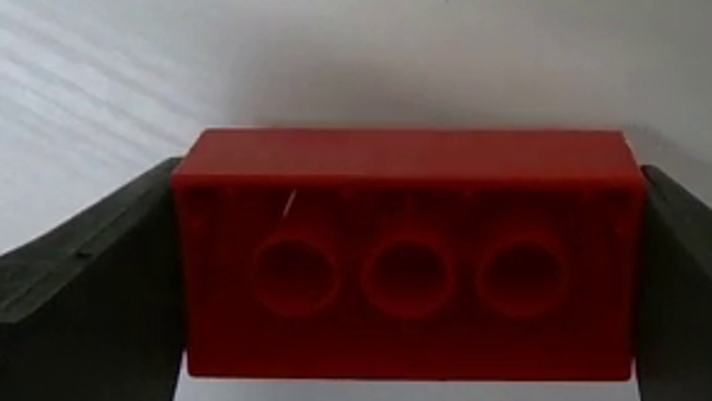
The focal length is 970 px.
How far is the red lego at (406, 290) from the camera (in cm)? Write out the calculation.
Physical span ≈ 3.7 cm
Endpoints: (406, 380), (408, 132)
Span in the image = √((408 − 406)² + (380 − 132)²) = 248 px
Distance from the camera = focal length × physical span / span in the image = 970 × 3.7 / 248 = 14.5 cm
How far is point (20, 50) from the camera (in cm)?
15.9
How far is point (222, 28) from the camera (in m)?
0.158
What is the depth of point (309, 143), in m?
0.147
